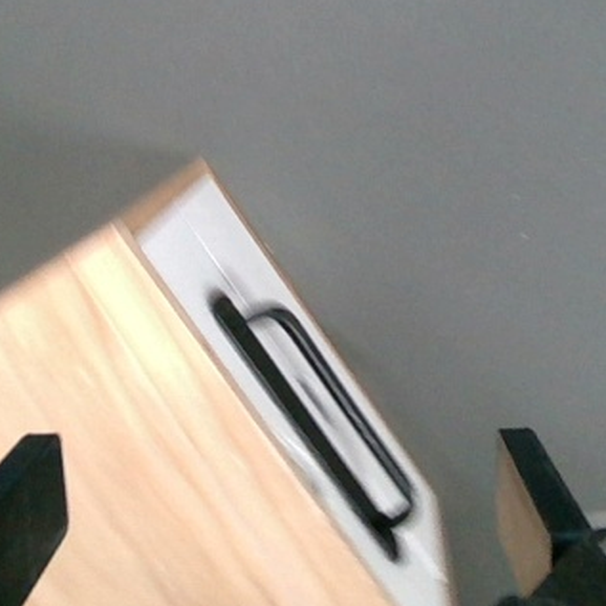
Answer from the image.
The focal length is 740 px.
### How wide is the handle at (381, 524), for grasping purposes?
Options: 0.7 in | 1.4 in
1.4 in

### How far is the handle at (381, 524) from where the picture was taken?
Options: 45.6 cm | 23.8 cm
45.6 cm

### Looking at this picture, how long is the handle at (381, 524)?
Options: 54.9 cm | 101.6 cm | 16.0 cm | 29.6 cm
16.0 cm

